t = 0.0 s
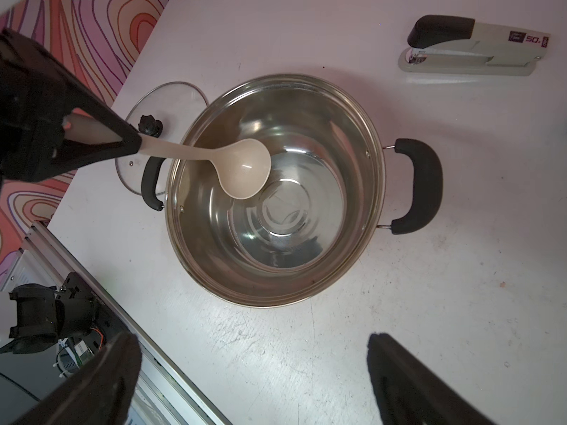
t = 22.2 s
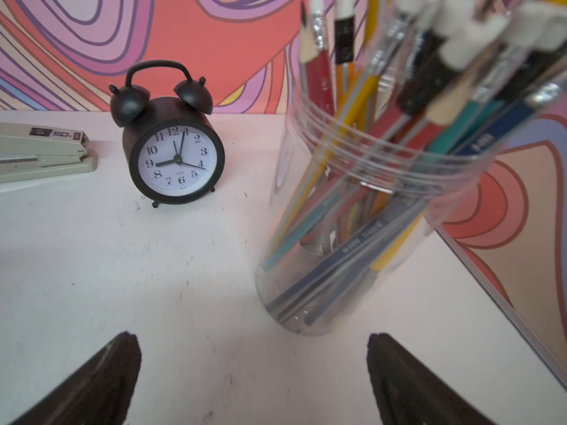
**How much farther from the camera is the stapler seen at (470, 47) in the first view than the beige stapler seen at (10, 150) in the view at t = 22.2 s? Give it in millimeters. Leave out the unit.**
70

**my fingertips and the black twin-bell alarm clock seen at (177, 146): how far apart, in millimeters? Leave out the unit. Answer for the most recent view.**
171

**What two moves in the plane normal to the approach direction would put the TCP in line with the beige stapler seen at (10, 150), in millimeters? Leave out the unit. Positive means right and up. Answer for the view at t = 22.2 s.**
(-242, 34)

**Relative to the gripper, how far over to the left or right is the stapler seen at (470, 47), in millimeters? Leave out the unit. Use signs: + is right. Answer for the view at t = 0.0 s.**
267

